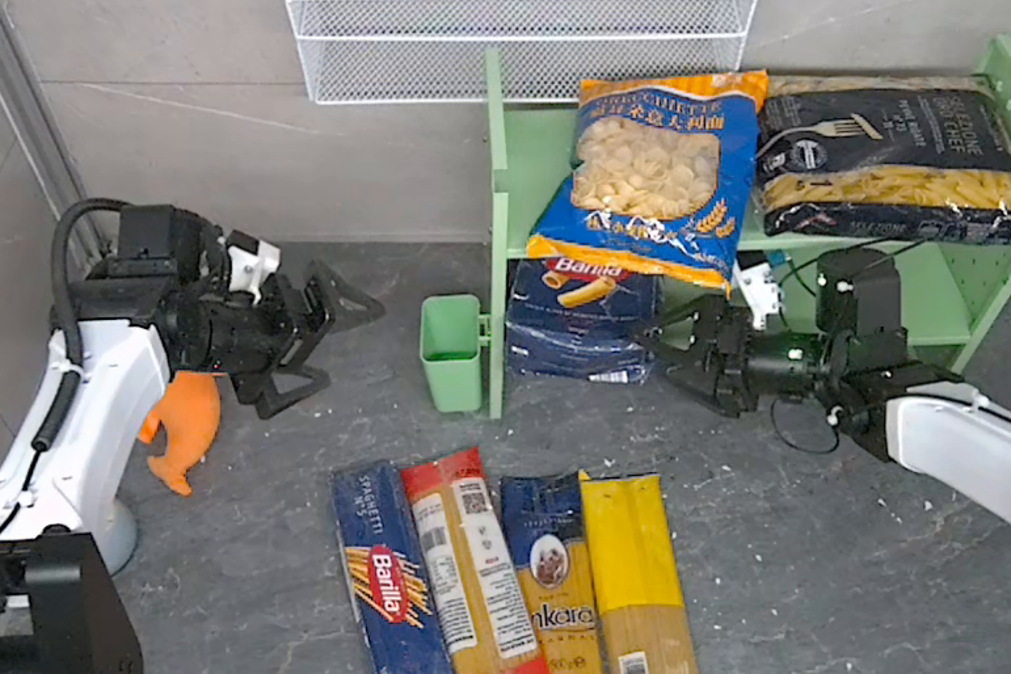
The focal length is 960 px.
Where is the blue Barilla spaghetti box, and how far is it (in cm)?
(388, 560), 90.8 cm
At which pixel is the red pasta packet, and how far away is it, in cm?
(498, 664), 85.4 cm
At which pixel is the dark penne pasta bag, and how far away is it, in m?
(845, 159), 0.835 m
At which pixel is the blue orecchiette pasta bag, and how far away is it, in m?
(661, 169), 0.823 m
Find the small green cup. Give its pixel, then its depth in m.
(454, 366), 1.006 m
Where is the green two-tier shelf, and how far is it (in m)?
(510, 205), 0.798 m
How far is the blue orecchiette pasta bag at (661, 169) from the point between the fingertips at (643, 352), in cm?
16.9
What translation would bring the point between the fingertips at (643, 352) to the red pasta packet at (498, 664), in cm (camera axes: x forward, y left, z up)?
-2.8, 13.3, -27.8
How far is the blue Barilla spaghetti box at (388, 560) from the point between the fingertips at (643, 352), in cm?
31.1
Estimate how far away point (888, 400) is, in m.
0.697
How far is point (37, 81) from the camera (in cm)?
108.1
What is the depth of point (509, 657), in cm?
86.0
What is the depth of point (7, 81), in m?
1.042
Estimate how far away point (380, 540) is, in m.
0.926
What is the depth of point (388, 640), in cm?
87.1
